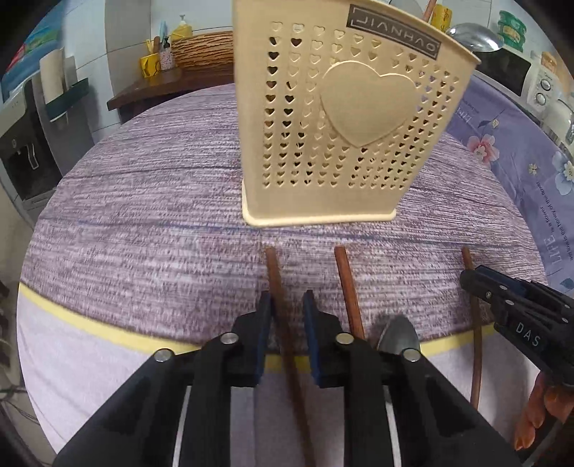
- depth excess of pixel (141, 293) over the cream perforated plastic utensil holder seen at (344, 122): 0.9 in.
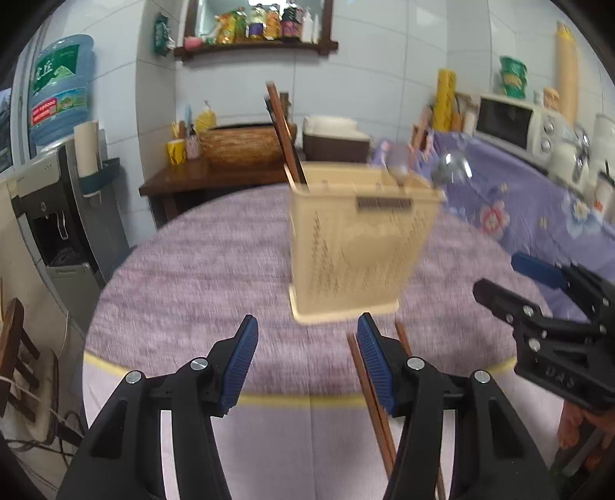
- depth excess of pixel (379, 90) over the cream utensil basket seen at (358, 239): 30.5 in.
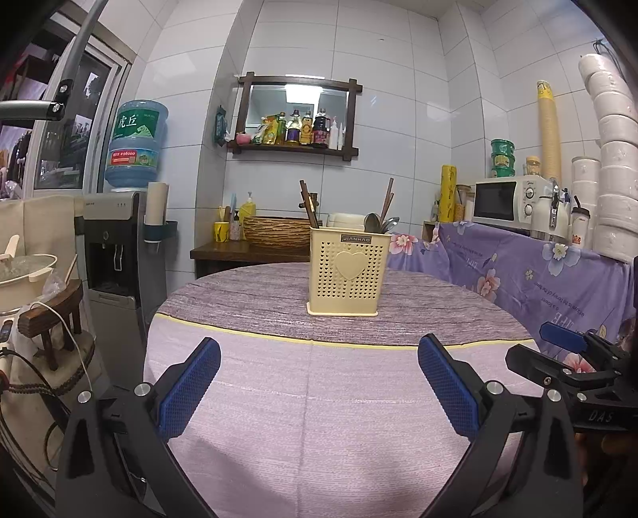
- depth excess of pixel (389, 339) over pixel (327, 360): 2.4 in.
